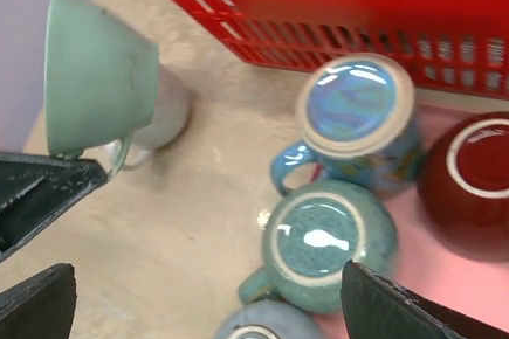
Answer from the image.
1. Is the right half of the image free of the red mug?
No.
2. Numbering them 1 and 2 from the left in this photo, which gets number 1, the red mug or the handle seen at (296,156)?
The handle.
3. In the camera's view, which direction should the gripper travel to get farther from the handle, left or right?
Left.
